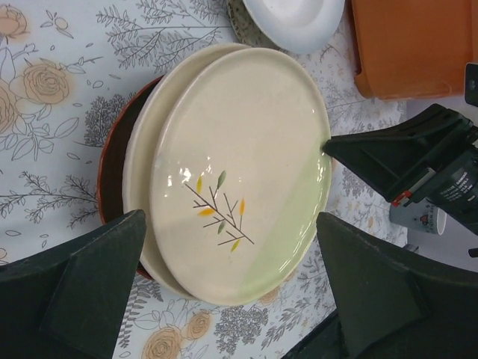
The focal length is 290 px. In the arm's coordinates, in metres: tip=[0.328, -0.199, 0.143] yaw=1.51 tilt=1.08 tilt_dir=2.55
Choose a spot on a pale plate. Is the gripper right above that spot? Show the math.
Pale plate: pixel (246, 131)
Going straight down, the gripper lands at: (173, 209)
Error right in the image ~ 0.061 m
Error up in the image ~ 0.056 m
Image right, in the arm's axes = (cos(yaw), sin(yaw)) = (cos(1.51), sin(1.51)) = (0.061, 0.998)
Image up, in the arm's axes = (-sin(yaw), cos(yaw)) = (-0.998, 0.061)
Move = error right * image right + error up * image up = 0.061 * (0.061, 0.998) + 0.056 * (-0.998, 0.061) = (-0.052, 0.064) m
Goal = tip + move = (0.328, -0.199) + (-0.052, 0.064) = (0.276, -0.135) m
Length of the move = sqrt((-0.052)**2 + 0.064**2) = 0.082 m
Lined up (within 0.02 m)? 0.082 >= 0.02, so no
